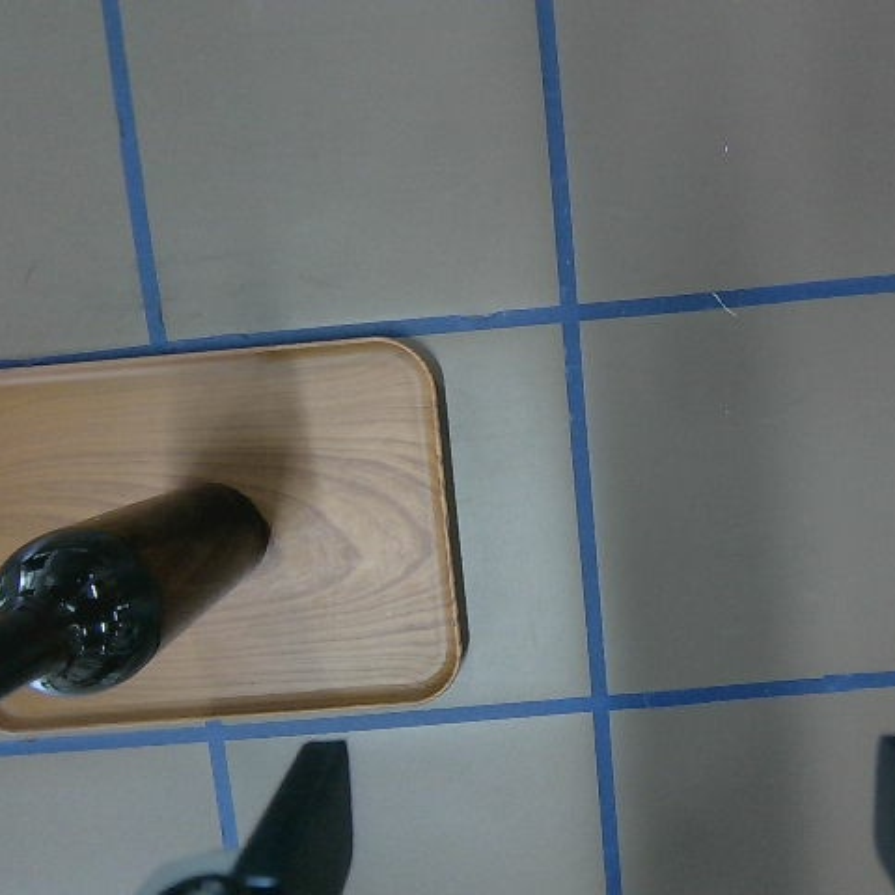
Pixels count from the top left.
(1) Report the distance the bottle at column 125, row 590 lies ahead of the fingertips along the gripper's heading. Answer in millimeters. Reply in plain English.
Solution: In the pointing direction, the distance still to close between the jaws and the bottle at column 125, row 590 is 199 millimeters.
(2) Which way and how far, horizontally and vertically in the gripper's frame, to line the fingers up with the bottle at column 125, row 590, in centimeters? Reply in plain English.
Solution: To center the bottle at column 125, row 590 on the tool axis, the gripper moves 18.8 centimeters to the left and 2.4 centimeters down.
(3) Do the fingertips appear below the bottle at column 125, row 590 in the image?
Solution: Yes.
